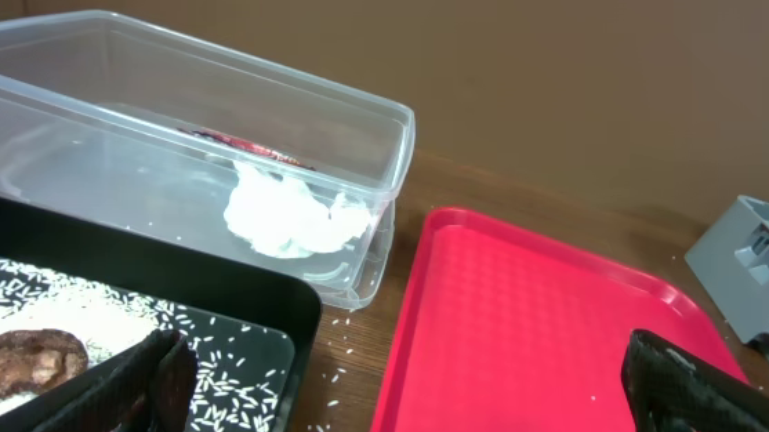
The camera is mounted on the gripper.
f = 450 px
Input: can u tell if the black tray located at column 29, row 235 is left or right of gripper
Options: right | left
Output: left
Input: how much further forward from the jaw tips to the black tray
Options: 16.5 centimetres | 9.9 centimetres | 3.6 centimetres | 6.0 centimetres
Output: 16.5 centimetres
